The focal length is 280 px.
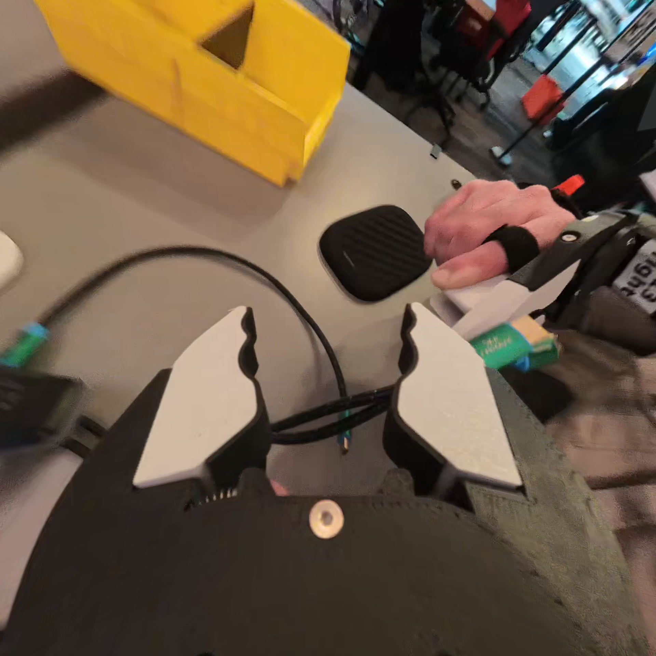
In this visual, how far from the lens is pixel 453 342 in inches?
3.86

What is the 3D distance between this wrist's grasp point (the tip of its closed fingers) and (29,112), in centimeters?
39.3

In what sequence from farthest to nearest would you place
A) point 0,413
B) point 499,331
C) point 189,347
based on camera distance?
1. point 0,413
2. point 499,331
3. point 189,347

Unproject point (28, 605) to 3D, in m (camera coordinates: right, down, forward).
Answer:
(-0.047, 0.043, 0.043)

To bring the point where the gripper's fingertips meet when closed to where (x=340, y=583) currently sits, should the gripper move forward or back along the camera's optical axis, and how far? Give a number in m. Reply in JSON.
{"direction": "back", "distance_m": 0.101}

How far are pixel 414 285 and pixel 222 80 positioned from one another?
0.329m

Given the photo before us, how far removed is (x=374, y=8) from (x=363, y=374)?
12.822 feet

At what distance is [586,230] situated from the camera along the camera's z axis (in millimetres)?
145

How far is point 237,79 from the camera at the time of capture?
0.879 feet

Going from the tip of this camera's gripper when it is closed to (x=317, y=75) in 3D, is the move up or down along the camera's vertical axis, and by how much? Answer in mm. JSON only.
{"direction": "up", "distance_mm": 365}

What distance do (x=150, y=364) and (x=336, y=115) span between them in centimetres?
50.7

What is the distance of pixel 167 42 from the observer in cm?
25.8

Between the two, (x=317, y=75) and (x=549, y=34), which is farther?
(x=549, y=34)

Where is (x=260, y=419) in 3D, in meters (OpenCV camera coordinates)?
(-0.018, 0.024, 0.072)

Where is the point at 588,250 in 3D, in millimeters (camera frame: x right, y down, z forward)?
(143, -42, 151)

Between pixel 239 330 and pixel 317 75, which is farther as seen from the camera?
pixel 317 75

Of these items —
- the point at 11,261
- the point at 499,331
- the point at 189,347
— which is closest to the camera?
the point at 189,347

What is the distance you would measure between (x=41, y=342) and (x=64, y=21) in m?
0.317

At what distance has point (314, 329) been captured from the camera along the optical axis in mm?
310

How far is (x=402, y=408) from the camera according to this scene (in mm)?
74

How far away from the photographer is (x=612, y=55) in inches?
73.87

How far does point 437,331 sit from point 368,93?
8.414 ft

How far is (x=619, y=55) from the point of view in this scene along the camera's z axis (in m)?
1.866

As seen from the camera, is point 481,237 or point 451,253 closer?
point 481,237

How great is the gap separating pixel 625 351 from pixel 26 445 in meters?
0.578

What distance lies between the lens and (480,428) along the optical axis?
6.9 cm

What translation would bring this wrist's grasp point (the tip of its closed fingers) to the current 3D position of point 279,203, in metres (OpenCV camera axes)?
(-0.065, -0.155, 0.224)
